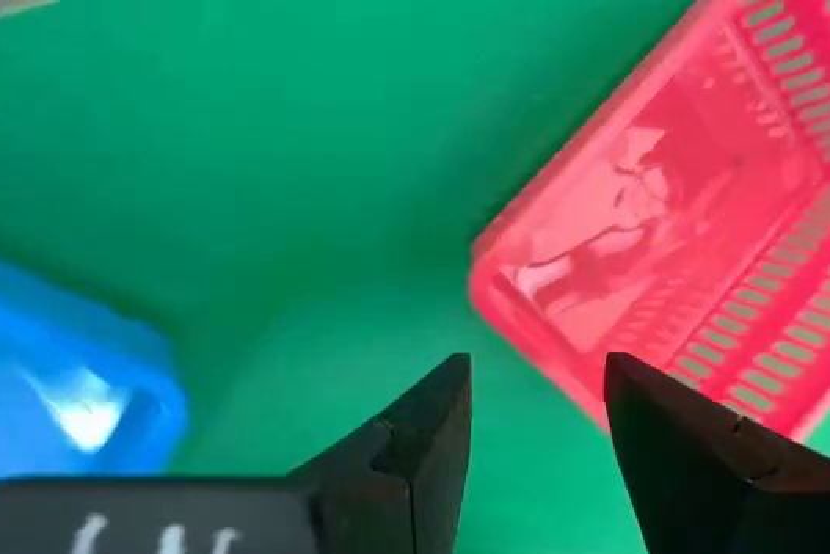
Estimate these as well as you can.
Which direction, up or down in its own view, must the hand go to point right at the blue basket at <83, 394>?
down
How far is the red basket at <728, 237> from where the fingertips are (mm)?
126
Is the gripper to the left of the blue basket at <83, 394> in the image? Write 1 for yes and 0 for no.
0
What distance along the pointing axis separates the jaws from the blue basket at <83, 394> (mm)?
18
